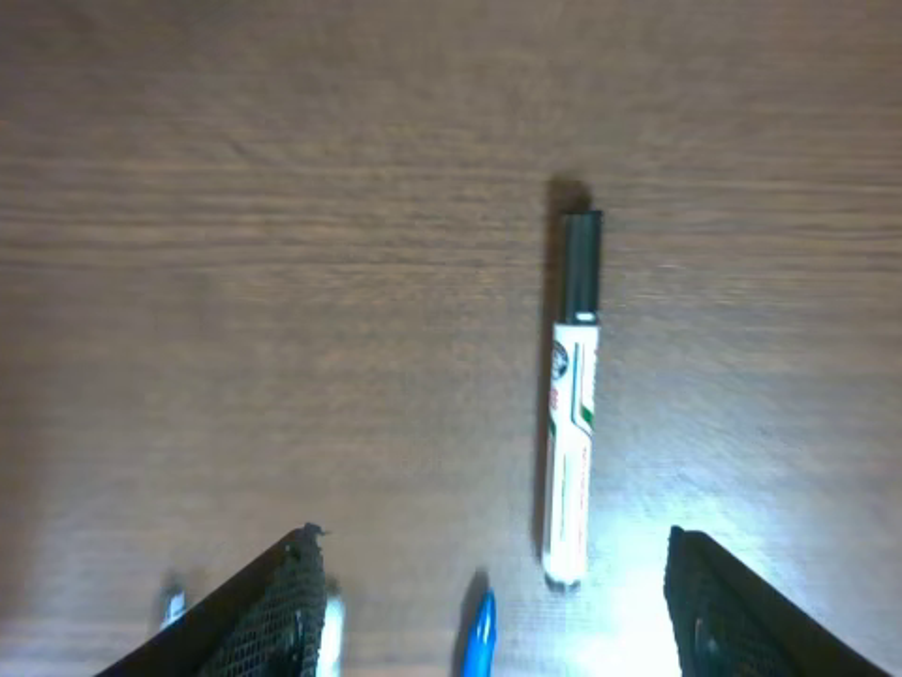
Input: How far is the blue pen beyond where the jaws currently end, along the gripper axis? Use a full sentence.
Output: Measured along the approach axis, the fingertips are short of the blue pen by 9.2 cm.
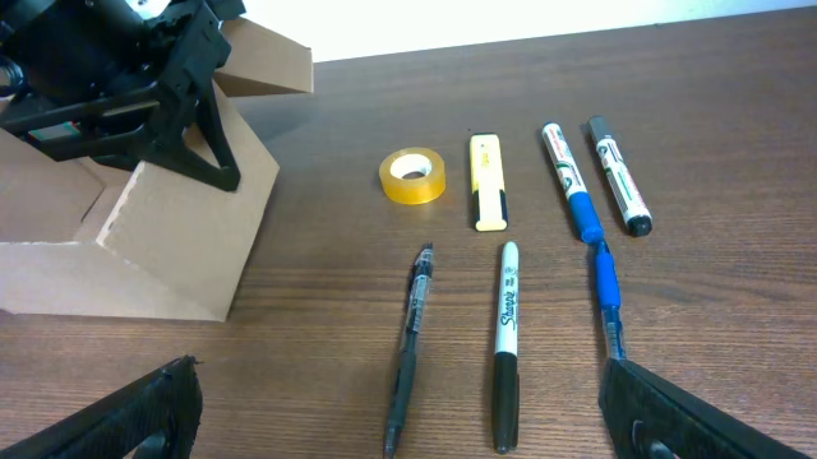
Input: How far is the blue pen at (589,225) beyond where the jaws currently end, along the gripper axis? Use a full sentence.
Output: Measured along the approach axis, the fingertips are short of the blue pen at (589,225) by 18.7 cm.
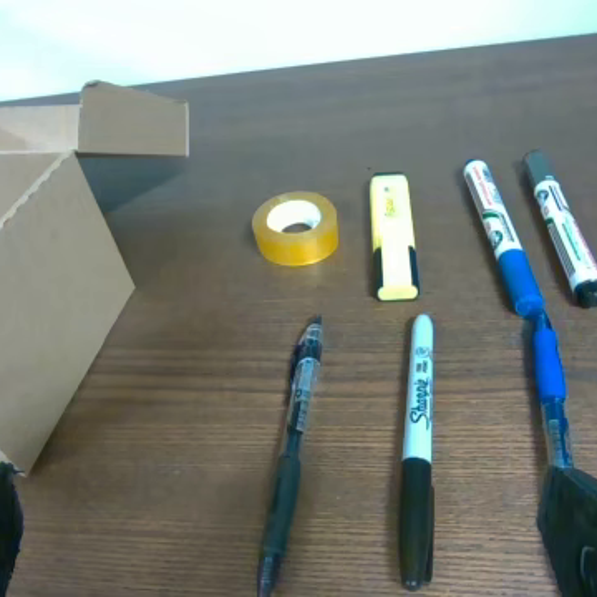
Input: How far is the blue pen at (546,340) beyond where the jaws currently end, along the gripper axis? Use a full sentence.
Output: Measured along the approach axis, the fingertips are short of the blue pen at (546,340) by 15.7 cm.
